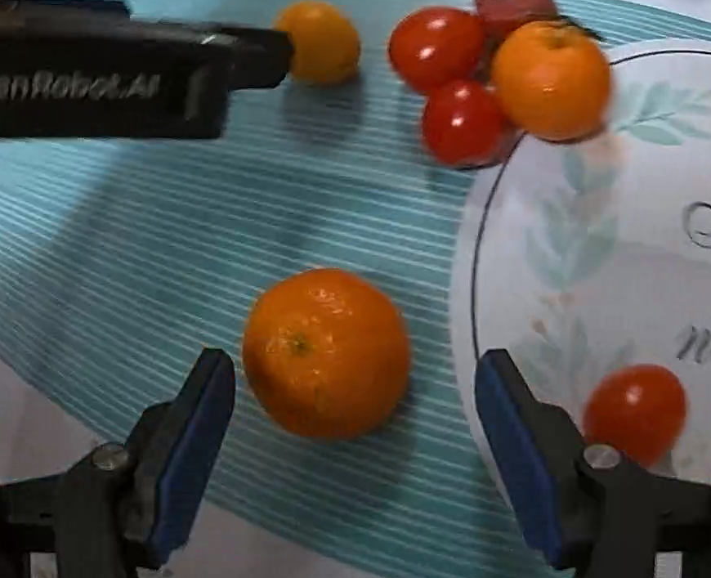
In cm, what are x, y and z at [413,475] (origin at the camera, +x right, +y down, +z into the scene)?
(1.7, 5.5, 13.8)

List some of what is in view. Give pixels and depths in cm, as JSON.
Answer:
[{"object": "small tomato", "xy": [635, 414], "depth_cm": 10.8}, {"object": "mandarin", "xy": [325, 354], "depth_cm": 11.8}]

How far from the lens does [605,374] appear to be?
132mm

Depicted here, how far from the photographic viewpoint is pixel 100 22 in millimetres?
83

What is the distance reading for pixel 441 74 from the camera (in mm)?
148

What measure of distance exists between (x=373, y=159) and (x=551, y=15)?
82 millimetres

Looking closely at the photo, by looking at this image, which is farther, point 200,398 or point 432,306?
point 432,306

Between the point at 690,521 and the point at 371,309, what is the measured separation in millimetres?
87

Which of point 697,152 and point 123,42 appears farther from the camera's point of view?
point 697,152

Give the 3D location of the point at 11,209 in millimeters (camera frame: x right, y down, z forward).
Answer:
(-177, -35, 211)

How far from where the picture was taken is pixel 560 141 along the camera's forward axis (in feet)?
0.50

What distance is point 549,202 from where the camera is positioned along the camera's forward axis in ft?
0.49

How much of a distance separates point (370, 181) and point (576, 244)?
0.233ft

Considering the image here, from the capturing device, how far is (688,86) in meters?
0.14

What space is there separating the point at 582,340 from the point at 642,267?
0.100 ft

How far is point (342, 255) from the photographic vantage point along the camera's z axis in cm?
16.1

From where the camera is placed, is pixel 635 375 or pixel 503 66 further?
pixel 503 66

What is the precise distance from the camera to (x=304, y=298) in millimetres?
123
